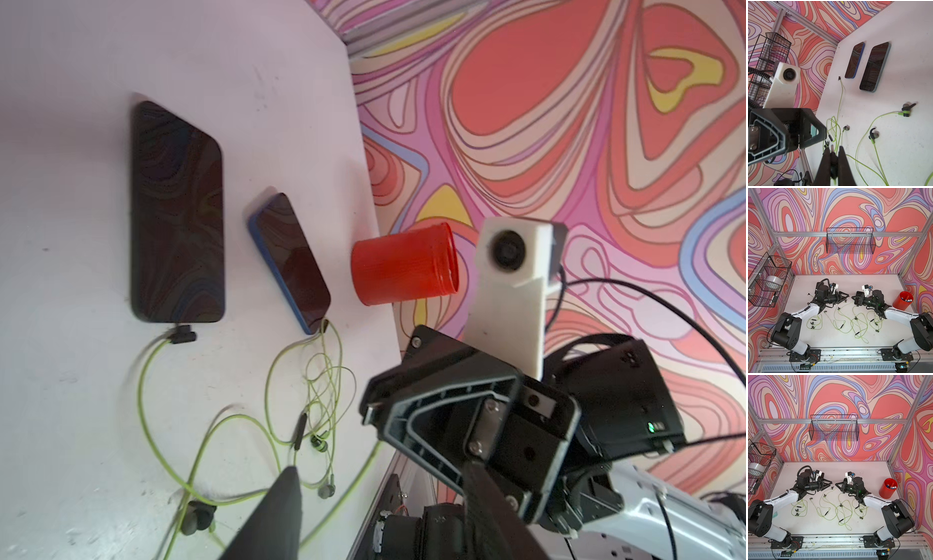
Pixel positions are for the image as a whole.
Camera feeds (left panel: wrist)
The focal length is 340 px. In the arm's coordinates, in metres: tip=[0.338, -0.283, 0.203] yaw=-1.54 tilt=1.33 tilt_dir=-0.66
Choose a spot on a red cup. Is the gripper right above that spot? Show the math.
Red cup: pixel (402, 267)
Going straight down, the gripper lands at: (11, 467)
Error right in the picture: about 0.332 m
Error up in the picture: about 0.233 m
Picture right, in the arm's axes = (cos(yaw), sin(yaw)) = (cos(-1.54), sin(-1.54)) = (0.031, -1.000)
Picture up, in the arm's axes = (-sin(yaw), cos(yaw)) = (1.000, 0.031)
Move = error right * picture right + error up * picture up = 0.332 * (0.031, -1.000) + 0.233 * (1.000, 0.031) = (0.243, -0.325) m
Goal = tip + move = (0.338, -0.283) + (0.243, -0.325) = (0.581, -0.608) m
Distance to move = sqrt(0.243^2 + (-0.325)^2) = 0.406 m
Lined up (within 0.02 m)? 0.406 >= 0.02, so no
